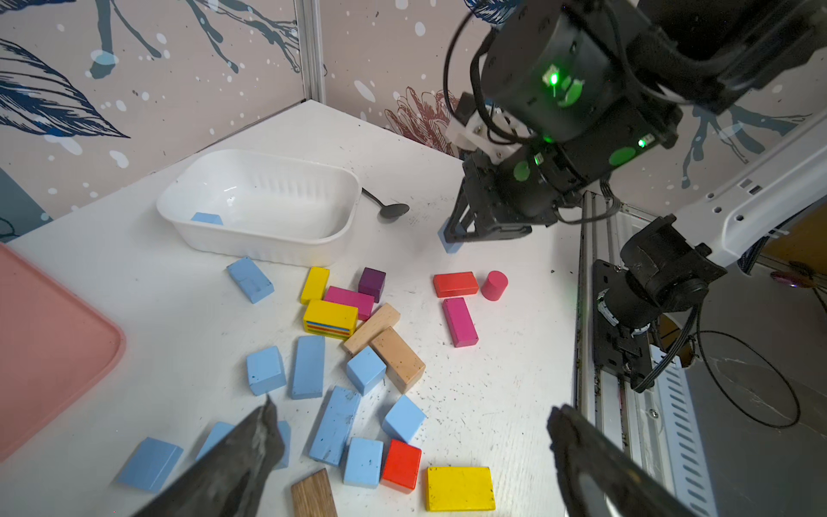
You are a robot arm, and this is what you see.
1. Does the red block @ (400, 472) lie closer than 30cm to the tips of the claw?
[A] Yes
[B] No
A
2. Does the pink tray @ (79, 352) lie closer than 90cm to the tips of the claw?
[A] Yes
[B] No
A
